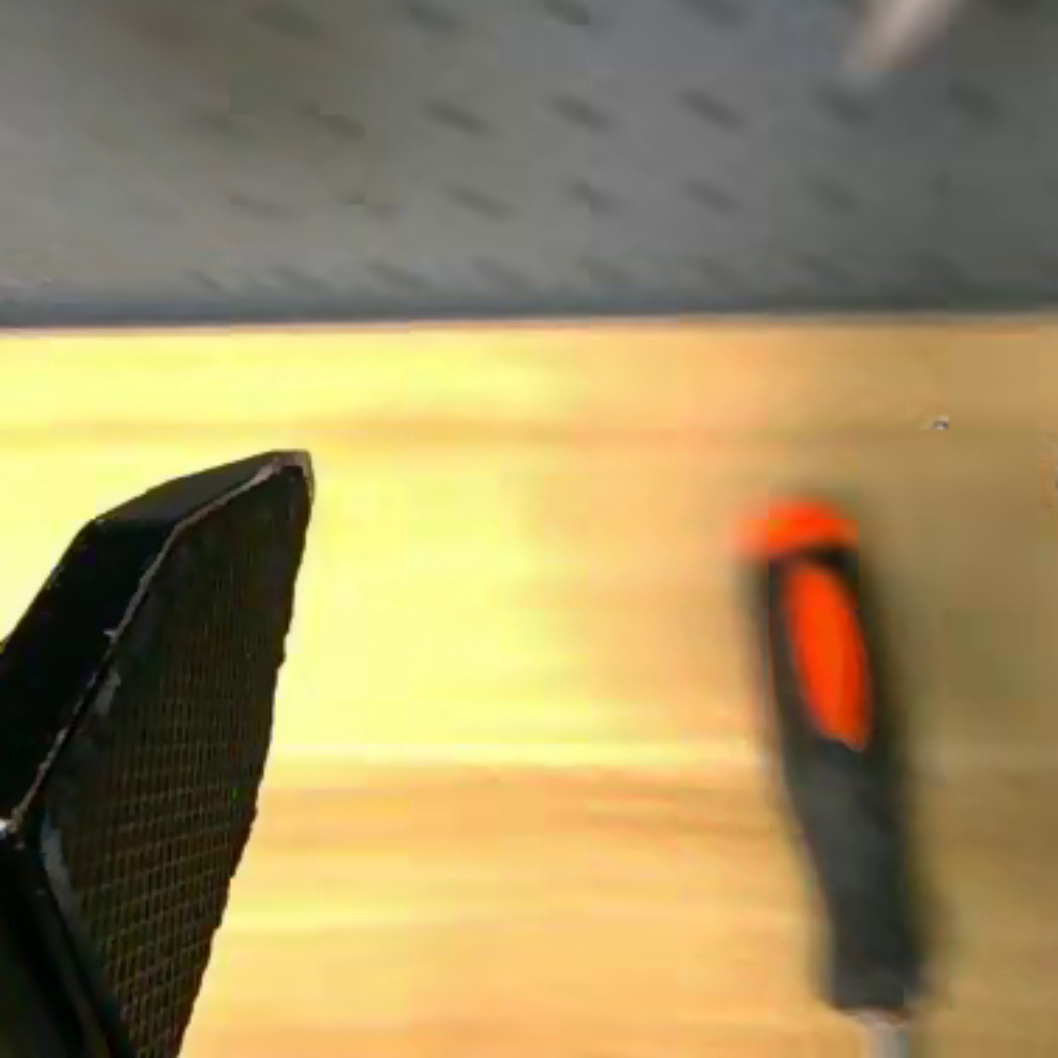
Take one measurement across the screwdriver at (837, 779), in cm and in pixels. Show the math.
Physical size ≈ 2.3 cm
Edges: (784, 790), (905, 766)
Apparent size = √((905 − 784)² + (790 − 766)²) = 123 px
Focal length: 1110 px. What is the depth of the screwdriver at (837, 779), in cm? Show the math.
Distance = focal length × physical size ÷ apparent size = 1110 × 2.3 ÷ 123 = 20.8 cm
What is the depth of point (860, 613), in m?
0.21
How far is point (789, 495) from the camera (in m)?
0.25
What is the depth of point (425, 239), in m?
0.27
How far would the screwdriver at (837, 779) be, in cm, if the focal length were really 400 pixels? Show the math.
Distance = focal length × physical size ÷ apparent size = 400 × 2.3 ÷ 123 = 7.5 cm
